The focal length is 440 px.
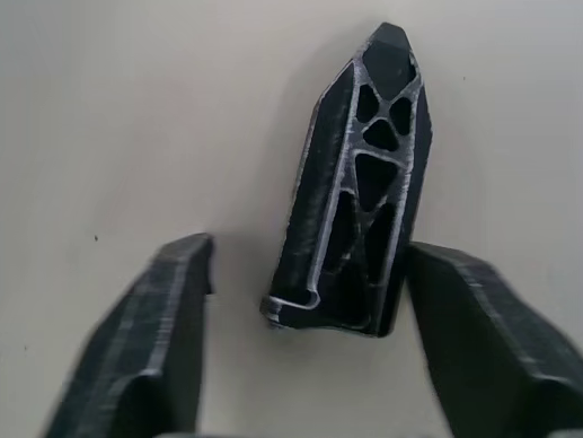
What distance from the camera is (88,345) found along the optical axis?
62 millimetres

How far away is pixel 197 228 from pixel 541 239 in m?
0.081

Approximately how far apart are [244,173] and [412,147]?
39 millimetres

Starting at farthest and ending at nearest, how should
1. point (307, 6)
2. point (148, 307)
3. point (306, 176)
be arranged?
point (307, 6), point (306, 176), point (148, 307)

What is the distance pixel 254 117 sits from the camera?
10.6 centimetres

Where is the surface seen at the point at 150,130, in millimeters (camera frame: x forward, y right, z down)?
(105, -34, -21)

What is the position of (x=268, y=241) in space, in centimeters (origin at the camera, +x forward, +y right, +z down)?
(10.4, -0.5, 0.5)

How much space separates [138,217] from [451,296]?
0.070 m

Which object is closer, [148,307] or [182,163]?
[148,307]

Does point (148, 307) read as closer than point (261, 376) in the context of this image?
Yes

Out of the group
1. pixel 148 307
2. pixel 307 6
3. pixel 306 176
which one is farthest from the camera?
pixel 307 6

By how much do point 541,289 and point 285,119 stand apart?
72 mm

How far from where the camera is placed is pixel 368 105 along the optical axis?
0.089 metres

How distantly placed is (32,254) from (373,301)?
78 millimetres

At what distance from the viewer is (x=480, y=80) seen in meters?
0.108

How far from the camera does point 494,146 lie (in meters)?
0.107

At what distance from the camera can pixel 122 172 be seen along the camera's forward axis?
0.343 ft

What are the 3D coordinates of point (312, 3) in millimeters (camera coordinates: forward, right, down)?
(109, 6, -54)

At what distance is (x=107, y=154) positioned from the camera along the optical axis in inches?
4.12

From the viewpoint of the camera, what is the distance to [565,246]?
0.106 metres

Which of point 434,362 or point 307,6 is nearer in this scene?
point 434,362

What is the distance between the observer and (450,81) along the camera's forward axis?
4.26 inches
